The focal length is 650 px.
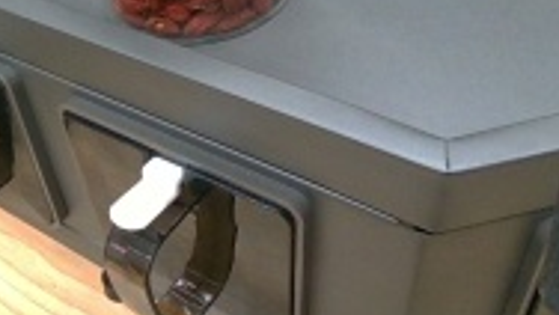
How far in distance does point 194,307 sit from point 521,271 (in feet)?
0.34

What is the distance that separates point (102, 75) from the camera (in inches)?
6.93

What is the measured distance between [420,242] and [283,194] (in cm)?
3.4

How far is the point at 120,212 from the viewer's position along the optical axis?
17.1 cm

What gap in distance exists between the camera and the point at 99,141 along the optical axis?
18.8cm

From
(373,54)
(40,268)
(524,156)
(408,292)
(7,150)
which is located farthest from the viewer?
(40,268)

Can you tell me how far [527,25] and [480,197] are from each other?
8.1cm

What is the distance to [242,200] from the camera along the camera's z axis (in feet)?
0.56

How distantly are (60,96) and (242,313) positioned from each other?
0.09 m

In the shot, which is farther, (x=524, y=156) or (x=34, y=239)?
(x=34, y=239)

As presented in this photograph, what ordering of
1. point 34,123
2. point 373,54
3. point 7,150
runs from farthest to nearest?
1. point 7,150
2. point 34,123
3. point 373,54

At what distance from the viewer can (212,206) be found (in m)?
0.18

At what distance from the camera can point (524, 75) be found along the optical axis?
0.606ft

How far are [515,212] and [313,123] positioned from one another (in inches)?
1.91

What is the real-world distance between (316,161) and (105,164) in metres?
0.07

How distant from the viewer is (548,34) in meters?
0.20

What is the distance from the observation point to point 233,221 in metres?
0.18

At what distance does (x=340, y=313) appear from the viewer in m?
0.19

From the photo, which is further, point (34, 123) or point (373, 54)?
point (34, 123)

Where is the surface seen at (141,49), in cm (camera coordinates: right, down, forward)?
(-3.6, -2.8, 16.4)

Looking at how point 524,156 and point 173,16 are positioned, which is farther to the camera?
point 173,16

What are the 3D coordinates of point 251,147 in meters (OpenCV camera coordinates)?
(-0.008, -0.003, 0.162)

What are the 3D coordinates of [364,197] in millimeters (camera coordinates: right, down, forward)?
(19, 9, 151)
